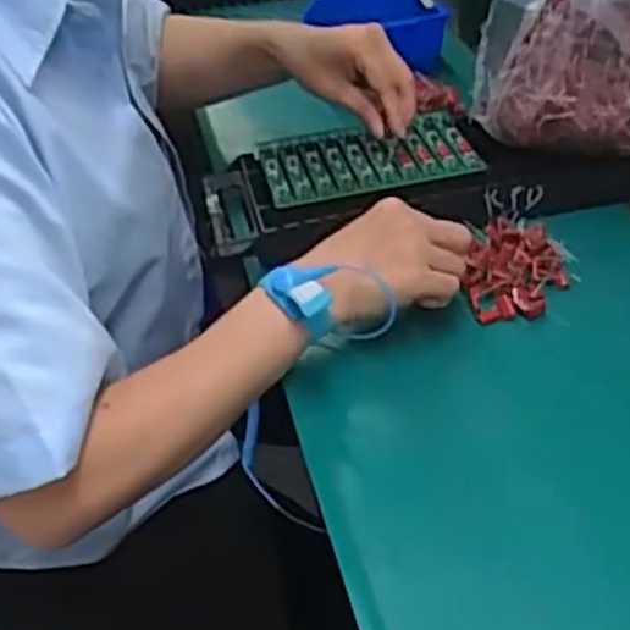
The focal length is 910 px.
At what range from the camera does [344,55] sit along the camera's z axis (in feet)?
2.338

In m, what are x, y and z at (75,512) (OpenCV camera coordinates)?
(-0.134, 0.113, 0.526)

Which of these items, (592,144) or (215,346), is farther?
(592,144)

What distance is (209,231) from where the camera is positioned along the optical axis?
2.347 feet

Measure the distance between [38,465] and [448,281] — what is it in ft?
0.880

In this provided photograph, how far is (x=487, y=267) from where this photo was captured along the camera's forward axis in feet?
2.065

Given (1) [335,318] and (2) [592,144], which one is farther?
(2) [592,144]

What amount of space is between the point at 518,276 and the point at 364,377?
5.27 inches

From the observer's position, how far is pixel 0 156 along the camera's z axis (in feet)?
1.662

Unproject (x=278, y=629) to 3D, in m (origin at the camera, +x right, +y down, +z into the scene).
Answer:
(-0.029, 0.257, 0.725)

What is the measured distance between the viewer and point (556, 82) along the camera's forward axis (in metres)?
0.702

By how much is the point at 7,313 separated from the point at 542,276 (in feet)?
1.124

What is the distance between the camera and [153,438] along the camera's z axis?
54.0 cm

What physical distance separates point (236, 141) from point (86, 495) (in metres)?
0.420

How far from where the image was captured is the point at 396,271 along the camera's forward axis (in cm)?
57.1

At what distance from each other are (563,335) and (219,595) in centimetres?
36.1

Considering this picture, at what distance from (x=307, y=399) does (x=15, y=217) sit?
194 mm

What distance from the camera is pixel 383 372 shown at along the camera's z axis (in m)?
0.583

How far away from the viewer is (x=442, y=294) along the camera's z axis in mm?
585

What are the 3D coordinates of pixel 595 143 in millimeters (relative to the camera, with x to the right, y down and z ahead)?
(213, -127, 693)
